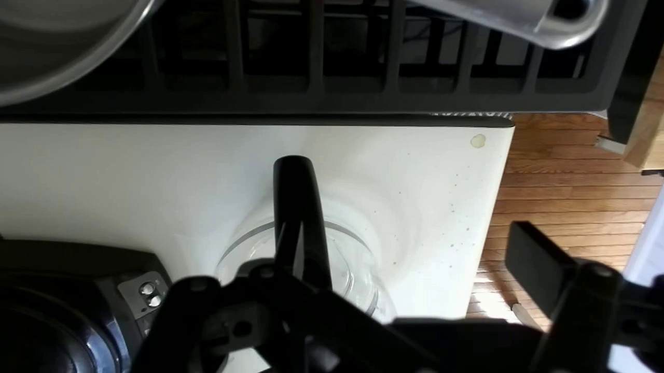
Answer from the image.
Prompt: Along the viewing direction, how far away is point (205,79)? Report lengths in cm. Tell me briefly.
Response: In this image, the depth of point (205,79) is roughly 23.9 cm.

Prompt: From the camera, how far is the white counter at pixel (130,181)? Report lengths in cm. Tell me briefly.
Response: The distance from the camera to the white counter at pixel (130,181) is 29.3 cm.

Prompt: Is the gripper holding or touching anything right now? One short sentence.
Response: A black handle-like part is by the left finger above the clear round item, but I can't tell if the gripper is touching it.

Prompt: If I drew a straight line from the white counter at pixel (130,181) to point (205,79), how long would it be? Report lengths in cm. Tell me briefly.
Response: Straight-line distance, the white counter at pixel (130,181) to point (205,79): 11.3 cm.

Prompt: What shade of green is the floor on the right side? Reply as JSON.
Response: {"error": "the floor is not green", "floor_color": "brown", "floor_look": "wood planks"}

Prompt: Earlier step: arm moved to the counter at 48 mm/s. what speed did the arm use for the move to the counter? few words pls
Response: 48 mm/s

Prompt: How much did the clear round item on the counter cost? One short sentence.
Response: I can't tell its price from a photo.

